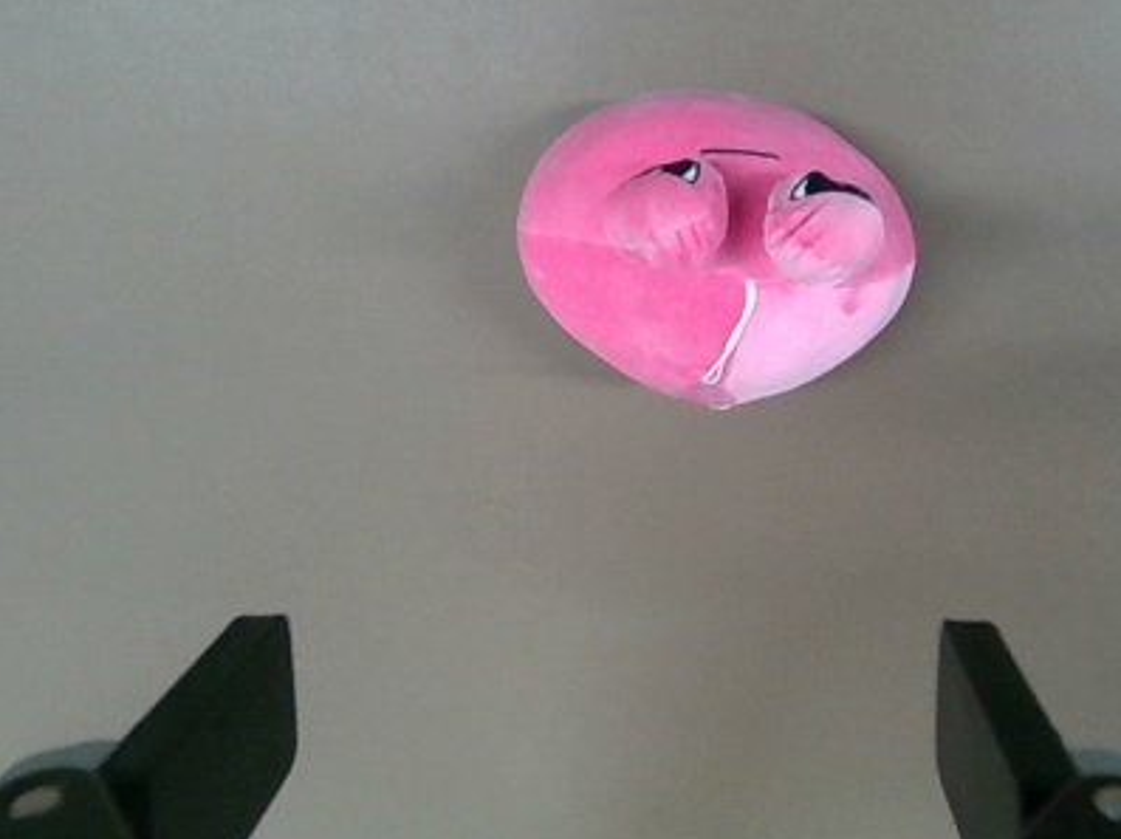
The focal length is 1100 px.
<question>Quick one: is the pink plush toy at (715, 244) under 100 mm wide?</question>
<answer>no</answer>
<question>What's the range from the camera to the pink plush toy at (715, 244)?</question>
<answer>438 mm</answer>
